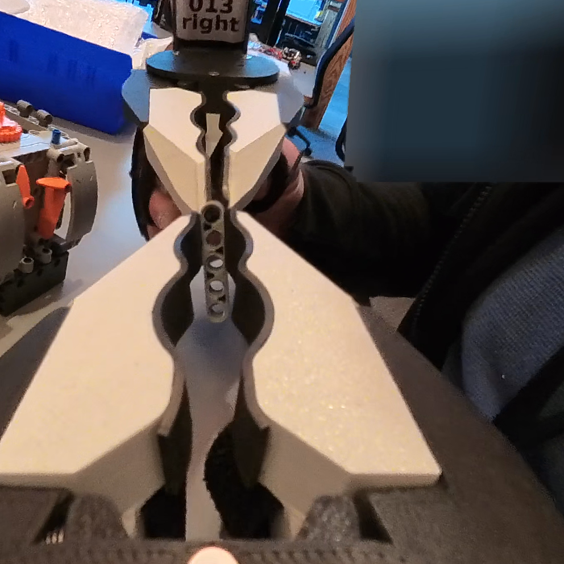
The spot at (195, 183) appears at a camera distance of 16.0 centimeters.
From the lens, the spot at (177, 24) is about 24.8 centimeters away.
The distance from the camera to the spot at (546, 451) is 22.0 centimeters.
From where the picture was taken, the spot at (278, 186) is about 24.4 centimeters away.
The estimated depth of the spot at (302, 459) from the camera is 6.8 centimeters.
